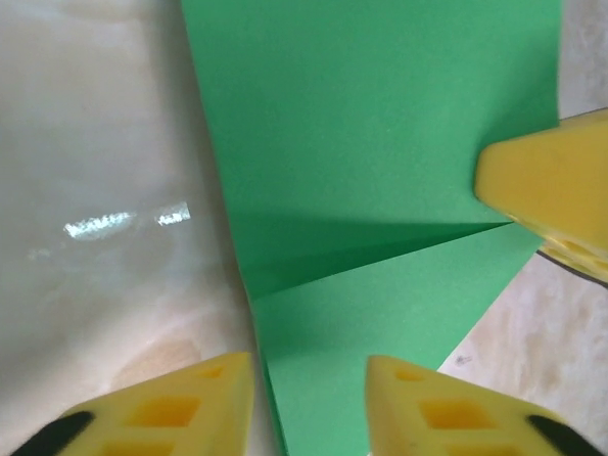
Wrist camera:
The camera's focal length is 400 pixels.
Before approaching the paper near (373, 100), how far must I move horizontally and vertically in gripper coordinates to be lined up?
right by 0.020 meters and up by 0.052 meters
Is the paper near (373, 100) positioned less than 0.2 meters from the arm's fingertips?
yes
